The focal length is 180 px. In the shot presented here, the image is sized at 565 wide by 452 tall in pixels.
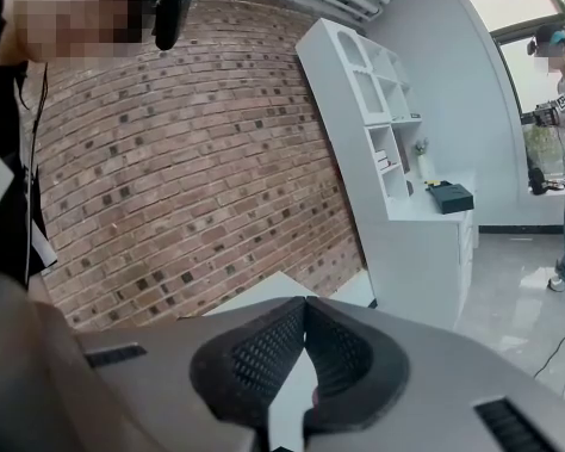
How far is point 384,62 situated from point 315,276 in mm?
1633

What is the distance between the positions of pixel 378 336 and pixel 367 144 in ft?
3.000

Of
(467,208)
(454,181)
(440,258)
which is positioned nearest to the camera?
(467,208)

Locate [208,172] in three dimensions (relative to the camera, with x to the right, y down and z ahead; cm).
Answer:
(-32.4, -22.4, 74.0)

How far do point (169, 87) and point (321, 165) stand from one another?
34.48 inches

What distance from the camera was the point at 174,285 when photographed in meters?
0.701

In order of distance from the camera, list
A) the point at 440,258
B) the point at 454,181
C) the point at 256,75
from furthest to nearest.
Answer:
1. the point at 454,181
2. the point at 256,75
3. the point at 440,258

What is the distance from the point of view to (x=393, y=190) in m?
0.980

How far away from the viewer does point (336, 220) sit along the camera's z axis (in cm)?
107.8

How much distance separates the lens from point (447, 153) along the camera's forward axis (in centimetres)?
122.0

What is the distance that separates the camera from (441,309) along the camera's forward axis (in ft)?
2.506

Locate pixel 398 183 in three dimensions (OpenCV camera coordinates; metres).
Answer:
(0.711, -0.258, 0.947)

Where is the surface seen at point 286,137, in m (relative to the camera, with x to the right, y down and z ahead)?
(0.013, -0.469, 0.896)

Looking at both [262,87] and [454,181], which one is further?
[454,181]

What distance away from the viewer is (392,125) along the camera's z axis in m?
1.012

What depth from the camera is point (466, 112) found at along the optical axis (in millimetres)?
916

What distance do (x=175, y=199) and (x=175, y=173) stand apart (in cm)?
10.6

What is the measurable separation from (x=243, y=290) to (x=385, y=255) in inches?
32.19

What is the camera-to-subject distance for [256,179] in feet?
2.749

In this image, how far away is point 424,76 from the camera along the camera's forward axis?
104.7 cm

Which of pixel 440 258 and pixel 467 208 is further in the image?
pixel 440 258

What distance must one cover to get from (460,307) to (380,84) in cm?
151.7

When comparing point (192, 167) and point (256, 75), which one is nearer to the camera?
point (192, 167)
